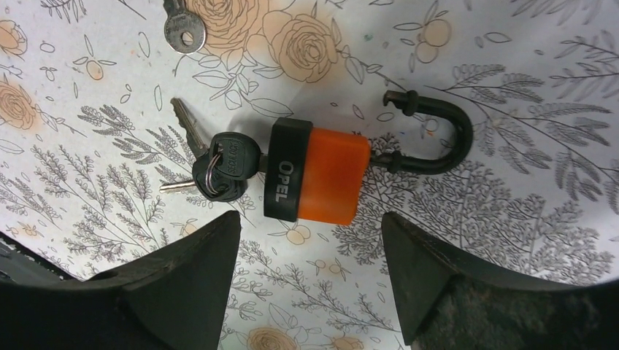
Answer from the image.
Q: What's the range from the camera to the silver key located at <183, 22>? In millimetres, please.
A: About 137 mm.
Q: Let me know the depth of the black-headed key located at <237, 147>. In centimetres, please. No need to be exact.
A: Maybe 14 cm.
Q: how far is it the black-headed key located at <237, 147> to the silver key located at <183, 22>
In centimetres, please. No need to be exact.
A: Just about 6 cm.
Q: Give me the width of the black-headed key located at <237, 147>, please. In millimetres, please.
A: Maybe 24 mm.
